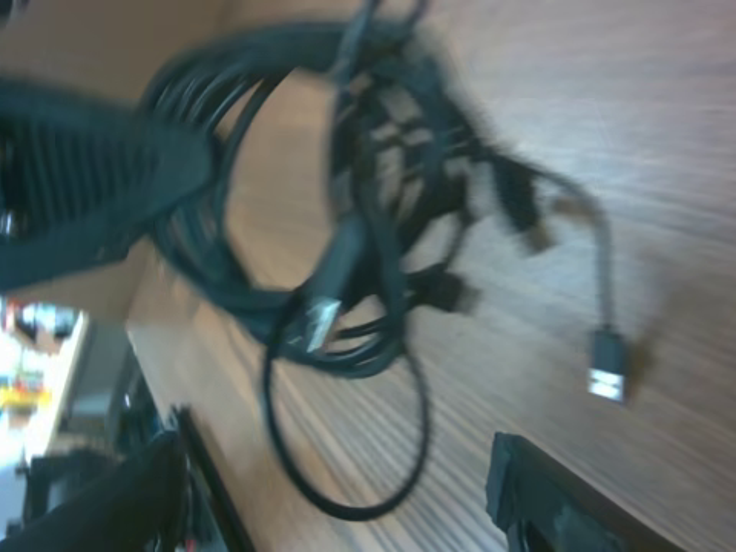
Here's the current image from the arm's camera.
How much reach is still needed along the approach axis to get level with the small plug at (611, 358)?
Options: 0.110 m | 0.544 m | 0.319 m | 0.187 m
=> 0.110 m
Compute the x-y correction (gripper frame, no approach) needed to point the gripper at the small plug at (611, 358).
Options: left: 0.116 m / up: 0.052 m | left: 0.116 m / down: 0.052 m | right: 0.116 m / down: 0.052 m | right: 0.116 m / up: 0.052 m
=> right: 0.116 m / down: 0.052 m
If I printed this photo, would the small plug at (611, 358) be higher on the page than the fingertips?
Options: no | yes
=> yes
